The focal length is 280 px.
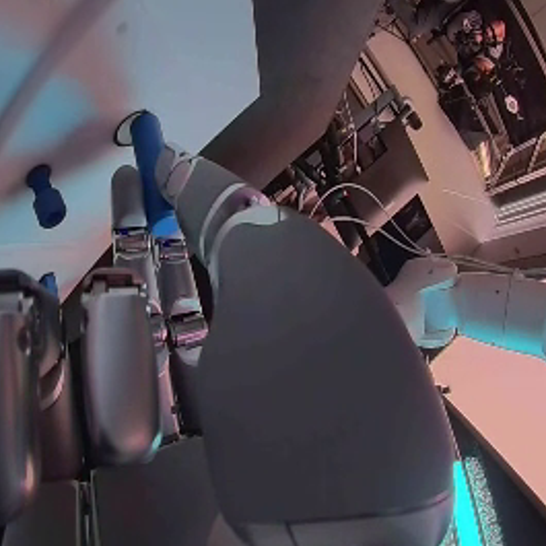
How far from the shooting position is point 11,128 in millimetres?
64

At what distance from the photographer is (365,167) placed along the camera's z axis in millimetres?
1392

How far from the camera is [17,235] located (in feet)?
0.34

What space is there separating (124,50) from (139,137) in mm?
38

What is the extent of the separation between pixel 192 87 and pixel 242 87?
0.06 meters

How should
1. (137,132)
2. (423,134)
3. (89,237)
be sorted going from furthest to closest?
(423,134), (89,237), (137,132)

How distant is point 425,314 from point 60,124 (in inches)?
19.38

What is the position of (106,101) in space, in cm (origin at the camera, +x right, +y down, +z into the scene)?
(-7.0, -6.0, 9.6)

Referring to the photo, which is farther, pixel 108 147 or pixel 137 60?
pixel 108 147

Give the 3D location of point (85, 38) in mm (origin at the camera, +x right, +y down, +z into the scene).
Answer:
(-61, -65, 66)

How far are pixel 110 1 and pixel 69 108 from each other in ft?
0.12

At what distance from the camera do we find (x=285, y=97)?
0.902 ft

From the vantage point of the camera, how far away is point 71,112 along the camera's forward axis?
8.4cm

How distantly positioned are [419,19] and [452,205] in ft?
5.41

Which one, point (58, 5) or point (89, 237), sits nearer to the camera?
point (58, 5)

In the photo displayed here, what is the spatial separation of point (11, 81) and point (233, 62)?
13.1 centimetres

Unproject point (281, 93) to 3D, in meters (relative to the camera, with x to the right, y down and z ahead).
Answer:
(0.012, -0.144, 0.258)

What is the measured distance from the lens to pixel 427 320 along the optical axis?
0.43 metres

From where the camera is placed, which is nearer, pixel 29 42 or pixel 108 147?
pixel 29 42

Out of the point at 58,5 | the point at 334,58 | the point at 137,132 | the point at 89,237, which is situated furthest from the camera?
the point at 334,58

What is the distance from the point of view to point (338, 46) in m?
0.25

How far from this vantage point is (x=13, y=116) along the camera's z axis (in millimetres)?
62

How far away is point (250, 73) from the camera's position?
0.18 meters
